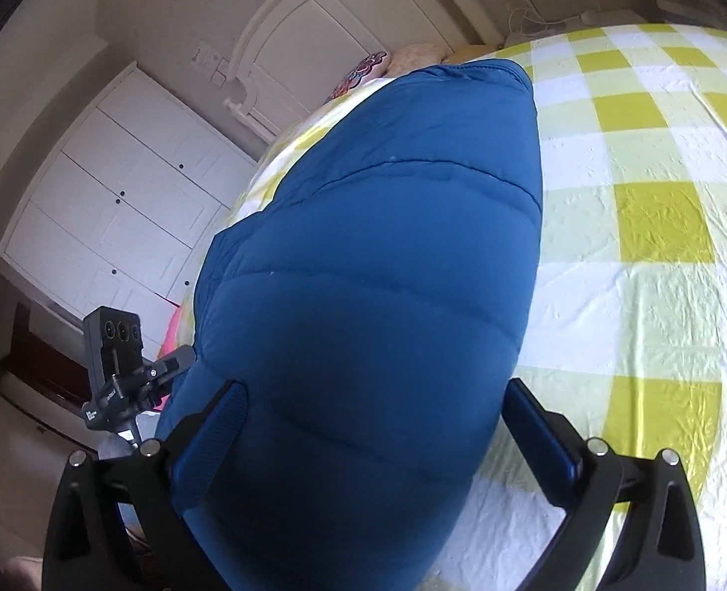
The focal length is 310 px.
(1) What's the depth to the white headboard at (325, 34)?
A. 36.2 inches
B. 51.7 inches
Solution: A. 36.2 inches
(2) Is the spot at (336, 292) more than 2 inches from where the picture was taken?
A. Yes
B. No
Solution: A. Yes
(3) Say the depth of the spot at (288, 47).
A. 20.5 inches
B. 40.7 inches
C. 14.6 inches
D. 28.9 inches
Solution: B. 40.7 inches
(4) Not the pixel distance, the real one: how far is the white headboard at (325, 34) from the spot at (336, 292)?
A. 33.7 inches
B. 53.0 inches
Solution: B. 53.0 inches
